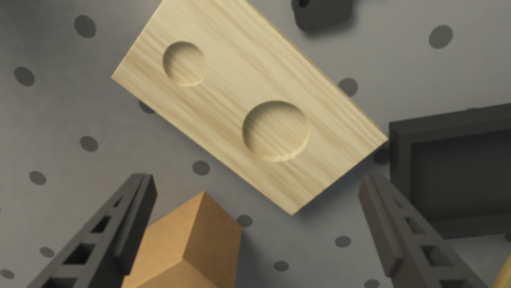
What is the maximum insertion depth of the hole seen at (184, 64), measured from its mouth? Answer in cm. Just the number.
0.3
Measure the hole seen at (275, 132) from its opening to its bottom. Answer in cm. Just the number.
0.5
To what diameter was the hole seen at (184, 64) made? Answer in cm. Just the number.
1.7
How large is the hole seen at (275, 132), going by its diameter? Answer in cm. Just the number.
2.9
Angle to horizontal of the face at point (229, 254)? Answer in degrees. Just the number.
90
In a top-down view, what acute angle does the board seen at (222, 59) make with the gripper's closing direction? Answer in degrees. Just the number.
42
